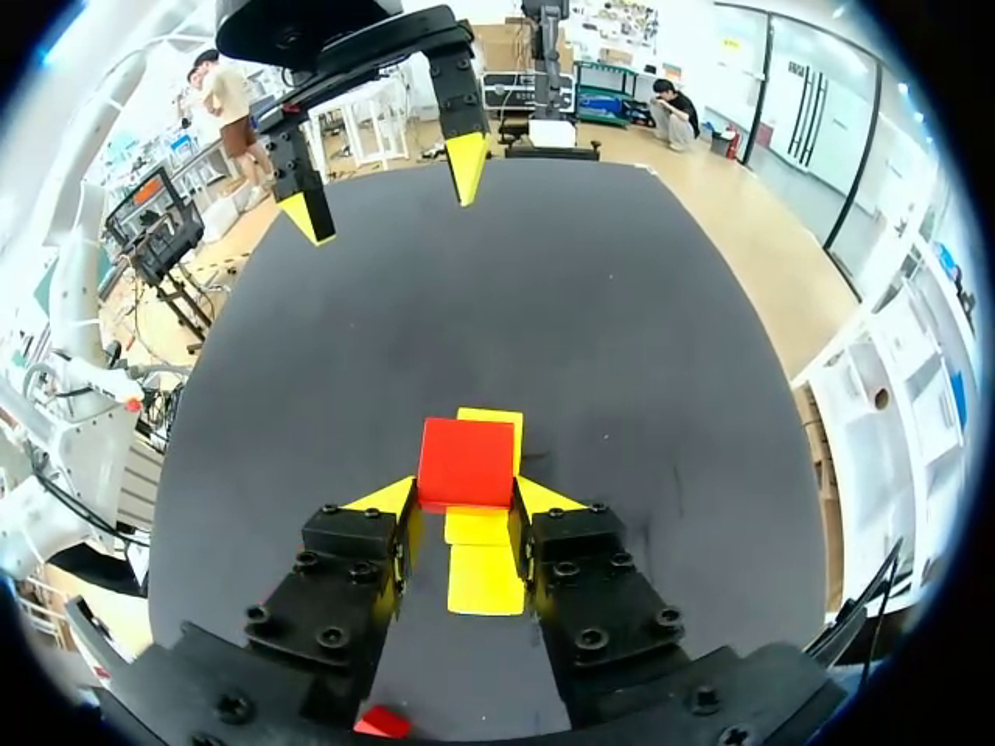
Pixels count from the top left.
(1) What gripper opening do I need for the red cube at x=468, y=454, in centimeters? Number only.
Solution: 3.1
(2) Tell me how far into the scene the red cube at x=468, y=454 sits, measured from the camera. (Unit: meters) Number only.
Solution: 0.106
